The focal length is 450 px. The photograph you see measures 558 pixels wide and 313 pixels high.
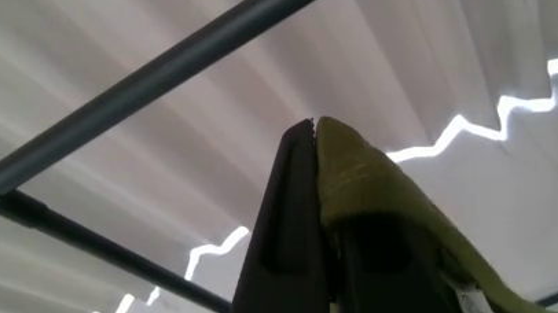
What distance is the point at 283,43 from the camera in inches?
41.87

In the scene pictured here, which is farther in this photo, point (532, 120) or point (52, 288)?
point (52, 288)

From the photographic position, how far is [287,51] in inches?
42.60

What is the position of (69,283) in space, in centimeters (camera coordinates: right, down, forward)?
(-73.2, 44.7, 156.7)

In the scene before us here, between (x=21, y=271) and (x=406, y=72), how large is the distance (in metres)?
1.36

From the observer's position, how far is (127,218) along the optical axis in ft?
4.69

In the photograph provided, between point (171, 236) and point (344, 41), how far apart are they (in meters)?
0.90

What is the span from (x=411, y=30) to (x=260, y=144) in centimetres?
52.3

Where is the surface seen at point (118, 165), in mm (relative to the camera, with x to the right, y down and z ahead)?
(-440, 24, 1234)

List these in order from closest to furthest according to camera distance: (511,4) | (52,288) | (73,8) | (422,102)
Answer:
(73,8)
(511,4)
(422,102)
(52,288)

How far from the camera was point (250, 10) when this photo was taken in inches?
8.92

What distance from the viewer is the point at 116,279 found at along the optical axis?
5.292 feet

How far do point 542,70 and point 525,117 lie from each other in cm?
16.3

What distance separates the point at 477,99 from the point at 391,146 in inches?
11.76

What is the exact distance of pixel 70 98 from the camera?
1038 mm

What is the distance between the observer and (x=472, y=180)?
1339 mm

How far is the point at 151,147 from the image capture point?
3.961 feet

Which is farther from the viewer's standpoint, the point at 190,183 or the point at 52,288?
the point at 52,288

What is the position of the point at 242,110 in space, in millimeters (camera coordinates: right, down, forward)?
(-94, -125, 1197)

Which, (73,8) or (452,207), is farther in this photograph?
(452,207)

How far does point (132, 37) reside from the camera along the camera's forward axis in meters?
0.97

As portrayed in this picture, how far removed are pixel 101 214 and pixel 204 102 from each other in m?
0.54

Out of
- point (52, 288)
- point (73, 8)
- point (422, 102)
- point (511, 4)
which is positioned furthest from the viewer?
point (52, 288)
